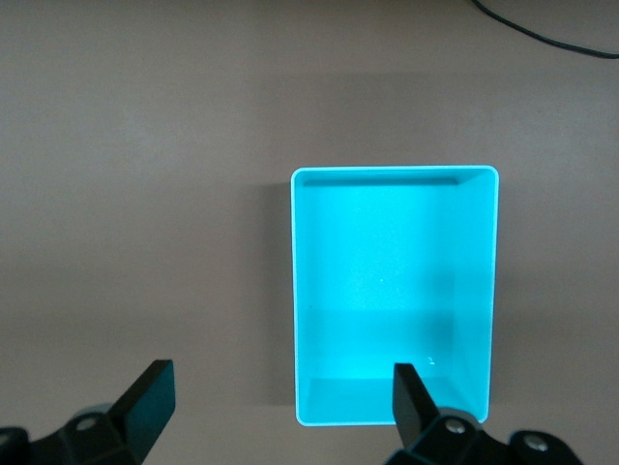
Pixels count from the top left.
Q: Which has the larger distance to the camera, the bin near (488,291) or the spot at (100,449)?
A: I'd go with the bin near (488,291).
